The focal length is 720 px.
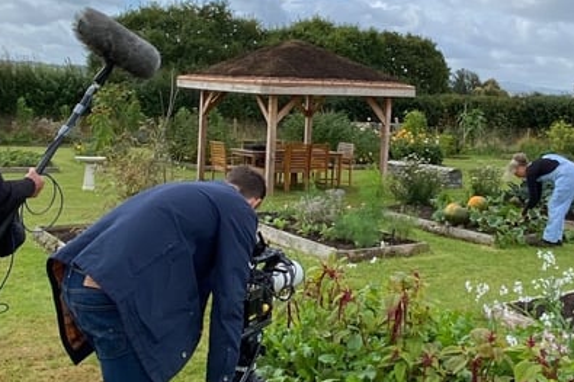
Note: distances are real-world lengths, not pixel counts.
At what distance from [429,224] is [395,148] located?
28.6ft

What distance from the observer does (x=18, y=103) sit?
78.3 ft

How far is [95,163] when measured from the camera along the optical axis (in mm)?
13537

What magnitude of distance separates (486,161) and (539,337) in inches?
754

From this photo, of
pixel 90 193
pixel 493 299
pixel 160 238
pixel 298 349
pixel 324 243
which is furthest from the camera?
pixel 90 193

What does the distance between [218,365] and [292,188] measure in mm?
12317

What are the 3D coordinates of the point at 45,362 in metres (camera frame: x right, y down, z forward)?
(-1.60, 1.14, 4.83)

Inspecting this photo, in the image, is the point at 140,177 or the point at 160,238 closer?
the point at 160,238

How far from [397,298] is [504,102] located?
26.6 m

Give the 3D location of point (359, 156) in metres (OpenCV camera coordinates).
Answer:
(1.90, -0.91, 18.85)

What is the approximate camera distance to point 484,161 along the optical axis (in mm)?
21846

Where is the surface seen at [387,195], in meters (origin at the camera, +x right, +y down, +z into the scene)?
(1.64, 0.07, 11.72)

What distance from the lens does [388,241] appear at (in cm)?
880

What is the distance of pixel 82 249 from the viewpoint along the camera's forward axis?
7.98ft

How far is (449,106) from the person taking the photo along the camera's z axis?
28581 millimetres

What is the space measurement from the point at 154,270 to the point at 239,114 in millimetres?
24341

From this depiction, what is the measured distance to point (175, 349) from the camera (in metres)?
2.39

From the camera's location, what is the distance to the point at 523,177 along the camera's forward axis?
10024 mm

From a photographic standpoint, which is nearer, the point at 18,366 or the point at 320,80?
the point at 18,366

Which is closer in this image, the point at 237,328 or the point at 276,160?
the point at 237,328

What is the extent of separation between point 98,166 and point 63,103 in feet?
43.9

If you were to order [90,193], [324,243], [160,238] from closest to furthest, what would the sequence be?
1. [160,238]
2. [324,243]
3. [90,193]

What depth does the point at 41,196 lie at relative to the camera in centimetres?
1210
